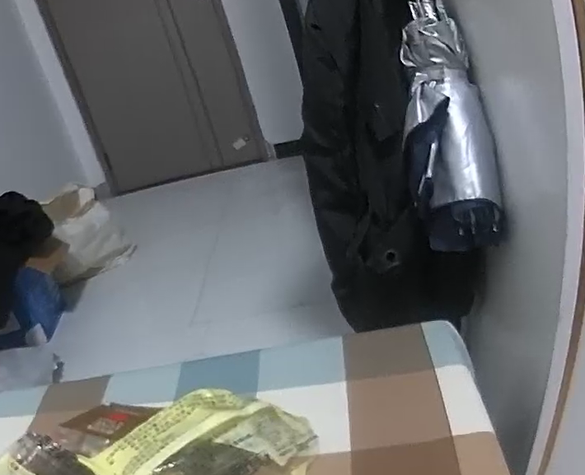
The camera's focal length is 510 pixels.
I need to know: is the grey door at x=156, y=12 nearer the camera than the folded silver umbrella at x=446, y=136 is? No.
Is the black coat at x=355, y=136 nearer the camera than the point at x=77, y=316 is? Yes.
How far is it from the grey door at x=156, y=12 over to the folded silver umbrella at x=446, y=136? Roughly 86.0 in.
